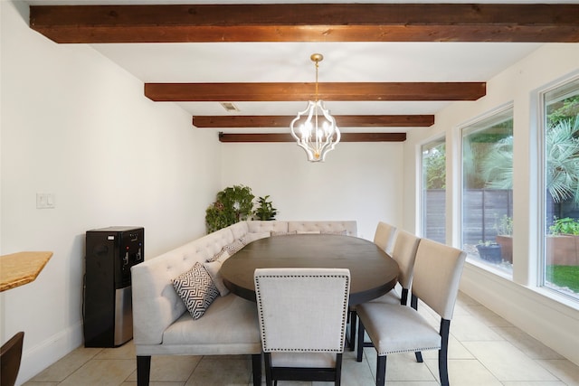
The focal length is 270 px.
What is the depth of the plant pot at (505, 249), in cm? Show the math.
Edges: (504, 235), (504, 261)
Real span ≈ 29.0 cm
Apparent span = 261 - 235 = 26 px
Depth = focal length * real span / apparent span = 270 * 29.0 / 26 = 301.2 cm
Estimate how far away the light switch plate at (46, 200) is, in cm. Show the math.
Edges: (36, 201), (55, 201)
Real span ≈ 14.0 cm
Apparent span = 55 - 36 = 19 px
Depth = focal length * real span / apparent span = 270 * 14.0 / 19 = 198.9 cm
